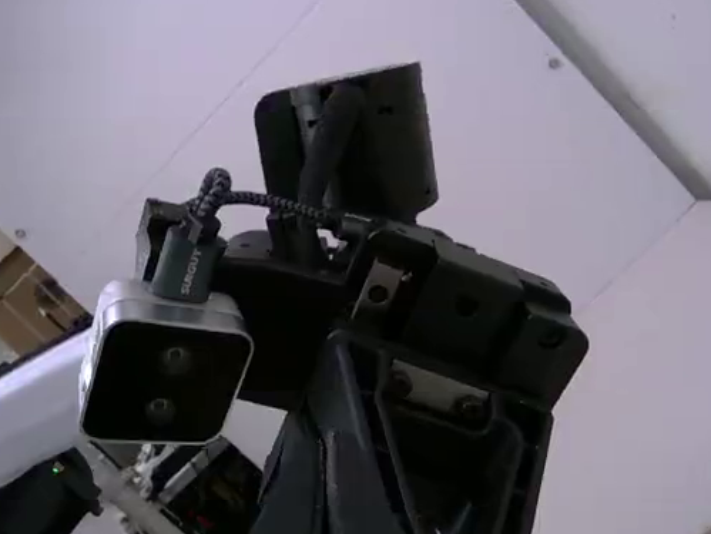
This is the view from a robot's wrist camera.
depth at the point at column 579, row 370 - 76.9 centimeters
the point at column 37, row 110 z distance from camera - 78.5 centimeters
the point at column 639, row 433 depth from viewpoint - 60.7 centimeters
